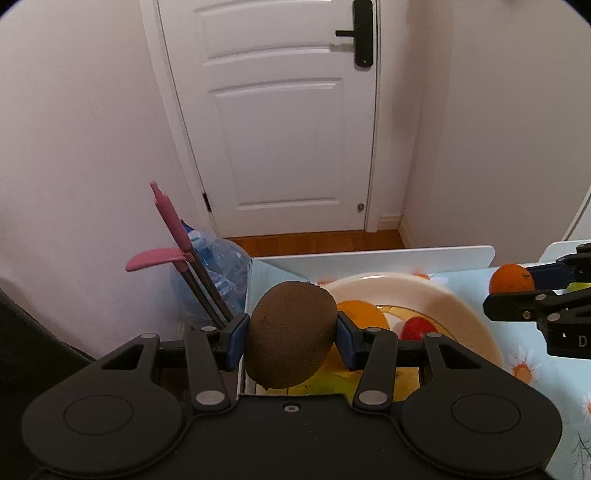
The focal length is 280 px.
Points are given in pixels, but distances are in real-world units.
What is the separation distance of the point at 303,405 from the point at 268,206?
126.6 centimetres

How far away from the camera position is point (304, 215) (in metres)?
1.335

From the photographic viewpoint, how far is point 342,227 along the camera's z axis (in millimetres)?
1393

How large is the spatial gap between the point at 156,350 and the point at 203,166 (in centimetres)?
116.5

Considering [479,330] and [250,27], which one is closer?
[479,330]

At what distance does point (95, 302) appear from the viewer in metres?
0.548

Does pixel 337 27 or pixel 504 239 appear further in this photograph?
pixel 337 27

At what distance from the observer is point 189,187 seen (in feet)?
3.872

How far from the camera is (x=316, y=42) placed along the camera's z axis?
74.3 cm

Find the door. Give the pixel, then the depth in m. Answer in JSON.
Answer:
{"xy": [281, 111], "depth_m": 0.947}

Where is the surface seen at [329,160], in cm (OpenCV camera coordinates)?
(15.7, -40.4, 110.9)

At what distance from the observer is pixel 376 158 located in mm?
1093

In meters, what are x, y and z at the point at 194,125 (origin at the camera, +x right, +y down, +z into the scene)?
(-0.393, -0.523, 0.971)

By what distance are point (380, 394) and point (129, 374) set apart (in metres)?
0.069

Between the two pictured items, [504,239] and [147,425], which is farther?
[504,239]

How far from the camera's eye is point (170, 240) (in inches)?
39.91

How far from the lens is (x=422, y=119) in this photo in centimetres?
92.0

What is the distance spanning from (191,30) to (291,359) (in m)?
1.074
